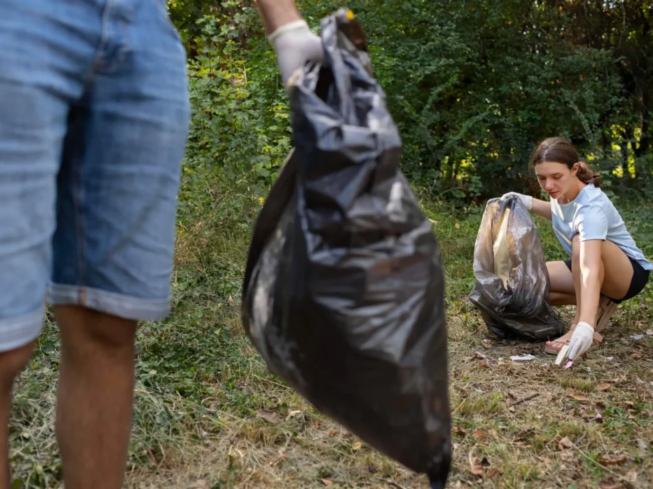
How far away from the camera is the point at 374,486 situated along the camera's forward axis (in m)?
1.93

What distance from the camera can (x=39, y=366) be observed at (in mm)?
2395

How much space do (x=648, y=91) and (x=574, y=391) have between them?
7681 millimetres

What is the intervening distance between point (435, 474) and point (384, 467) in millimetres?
815

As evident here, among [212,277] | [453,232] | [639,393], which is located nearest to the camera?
[639,393]

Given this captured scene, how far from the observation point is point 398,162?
115 cm

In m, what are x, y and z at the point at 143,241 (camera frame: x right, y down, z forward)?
(-0.32, 0.00, 1.12)

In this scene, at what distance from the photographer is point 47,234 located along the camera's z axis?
999 mm

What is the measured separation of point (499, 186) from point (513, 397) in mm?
5671

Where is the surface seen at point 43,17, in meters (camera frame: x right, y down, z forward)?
(-0.41, -0.33, 0.93)

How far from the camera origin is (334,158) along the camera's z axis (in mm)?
1089

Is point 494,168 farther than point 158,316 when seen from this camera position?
Yes

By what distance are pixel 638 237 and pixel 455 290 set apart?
2.55 meters

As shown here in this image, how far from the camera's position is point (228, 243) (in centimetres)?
403

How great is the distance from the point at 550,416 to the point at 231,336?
4.76 ft

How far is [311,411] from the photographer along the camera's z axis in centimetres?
235

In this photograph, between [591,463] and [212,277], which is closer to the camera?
[591,463]

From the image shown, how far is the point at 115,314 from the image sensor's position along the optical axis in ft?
3.65

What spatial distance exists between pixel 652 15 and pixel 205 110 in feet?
24.3

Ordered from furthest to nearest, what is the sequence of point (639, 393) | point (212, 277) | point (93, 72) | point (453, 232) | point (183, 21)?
point (183, 21) → point (453, 232) → point (212, 277) → point (639, 393) → point (93, 72)

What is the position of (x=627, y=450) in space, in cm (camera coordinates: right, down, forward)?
(101, 69, 216)

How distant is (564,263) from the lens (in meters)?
3.46

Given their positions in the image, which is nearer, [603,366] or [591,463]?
[591,463]
